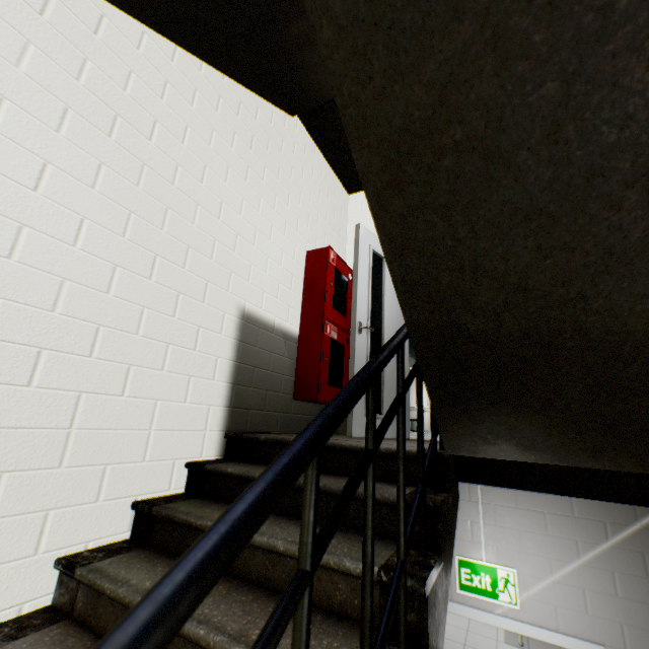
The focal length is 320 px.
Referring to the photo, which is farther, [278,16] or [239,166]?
[239,166]

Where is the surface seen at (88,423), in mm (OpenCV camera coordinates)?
(-1132, 475, 1558)

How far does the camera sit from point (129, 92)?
1.88 metres

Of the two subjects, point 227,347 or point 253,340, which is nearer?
point 227,347

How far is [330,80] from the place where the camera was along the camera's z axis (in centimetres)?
66

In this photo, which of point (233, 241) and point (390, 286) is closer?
point (233, 241)

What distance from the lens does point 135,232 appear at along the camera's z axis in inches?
72.6

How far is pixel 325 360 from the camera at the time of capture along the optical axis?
3.12 metres

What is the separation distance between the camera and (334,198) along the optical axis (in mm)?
4332

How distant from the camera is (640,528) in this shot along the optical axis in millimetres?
2482

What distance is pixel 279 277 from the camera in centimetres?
306

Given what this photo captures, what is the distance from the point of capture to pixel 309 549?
54 cm

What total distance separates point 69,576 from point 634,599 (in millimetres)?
3647

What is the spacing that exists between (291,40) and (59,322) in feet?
8.00

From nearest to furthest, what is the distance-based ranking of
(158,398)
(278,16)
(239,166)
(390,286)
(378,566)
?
(378,566) → (158,398) → (278,16) → (239,166) → (390,286)

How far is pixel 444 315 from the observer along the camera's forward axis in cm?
99

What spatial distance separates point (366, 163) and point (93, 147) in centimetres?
168

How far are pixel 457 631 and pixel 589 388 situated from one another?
7809 mm

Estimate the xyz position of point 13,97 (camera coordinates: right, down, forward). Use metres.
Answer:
(-1.35, -0.98, 1.41)

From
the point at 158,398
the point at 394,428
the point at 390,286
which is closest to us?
the point at 158,398

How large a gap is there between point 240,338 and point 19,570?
162 centimetres

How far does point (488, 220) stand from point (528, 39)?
0.32m

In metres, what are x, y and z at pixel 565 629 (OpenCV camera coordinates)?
(1.87, 2.36, 2.52)
